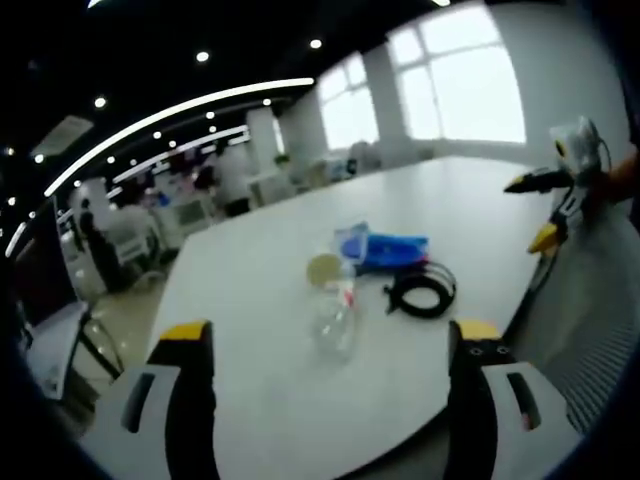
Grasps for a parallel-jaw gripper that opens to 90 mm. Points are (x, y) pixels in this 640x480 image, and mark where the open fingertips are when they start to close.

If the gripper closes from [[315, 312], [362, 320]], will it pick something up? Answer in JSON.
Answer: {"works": true}

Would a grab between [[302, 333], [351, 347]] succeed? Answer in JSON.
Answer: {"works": false, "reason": "slips"}

